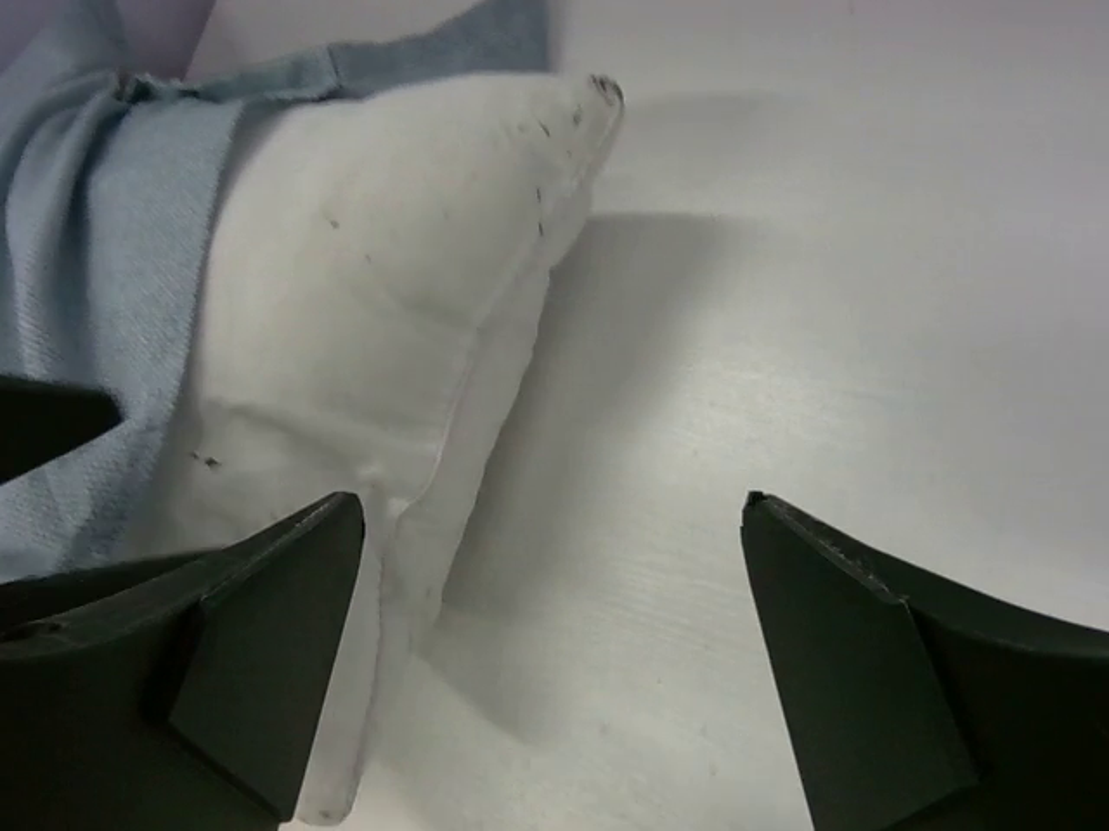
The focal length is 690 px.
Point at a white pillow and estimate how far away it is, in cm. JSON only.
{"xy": [394, 225], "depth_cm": 27.3}
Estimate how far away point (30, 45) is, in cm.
62.5
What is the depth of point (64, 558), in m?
0.263
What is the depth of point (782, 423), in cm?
31.4
